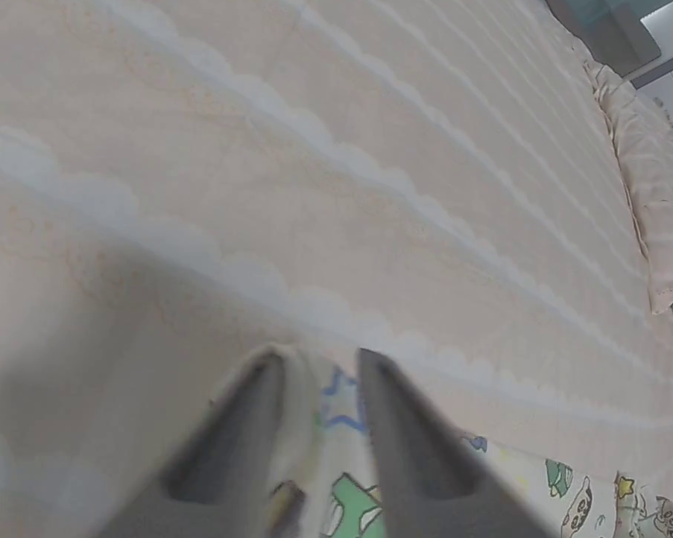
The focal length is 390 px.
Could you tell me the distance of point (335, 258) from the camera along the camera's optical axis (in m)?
0.159

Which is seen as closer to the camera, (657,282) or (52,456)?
(52,456)

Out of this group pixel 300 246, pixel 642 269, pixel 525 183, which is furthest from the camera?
pixel 642 269

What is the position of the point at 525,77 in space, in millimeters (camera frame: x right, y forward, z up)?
(250, 427, 234)

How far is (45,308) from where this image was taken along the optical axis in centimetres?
9.1

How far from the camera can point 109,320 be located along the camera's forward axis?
0.102m

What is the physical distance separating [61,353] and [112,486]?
39 mm

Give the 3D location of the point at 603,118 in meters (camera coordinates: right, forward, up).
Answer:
(0.623, 0.738, 0.307)

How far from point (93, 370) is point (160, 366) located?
0.019 m

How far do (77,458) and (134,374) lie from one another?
0.028 metres

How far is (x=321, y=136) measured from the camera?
16.8 centimetres

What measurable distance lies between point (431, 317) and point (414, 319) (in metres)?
0.013

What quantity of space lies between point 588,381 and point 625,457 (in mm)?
147

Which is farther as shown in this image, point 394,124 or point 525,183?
point 525,183

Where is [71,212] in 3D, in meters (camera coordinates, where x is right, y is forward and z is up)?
(-0.077, 0.098, 0.012)

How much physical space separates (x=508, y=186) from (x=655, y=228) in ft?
1.913

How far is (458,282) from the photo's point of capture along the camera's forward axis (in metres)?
0.212

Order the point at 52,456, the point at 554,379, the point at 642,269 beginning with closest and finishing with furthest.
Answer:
1. the point at 52,456
2. the point at 554,379
3. the point at 642,269

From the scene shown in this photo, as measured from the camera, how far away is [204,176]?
128 mm

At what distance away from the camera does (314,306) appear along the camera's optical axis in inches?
5.84

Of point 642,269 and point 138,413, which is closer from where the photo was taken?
point 138,413

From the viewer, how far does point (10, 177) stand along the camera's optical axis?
0.087 meters

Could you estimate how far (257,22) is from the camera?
0.156 m
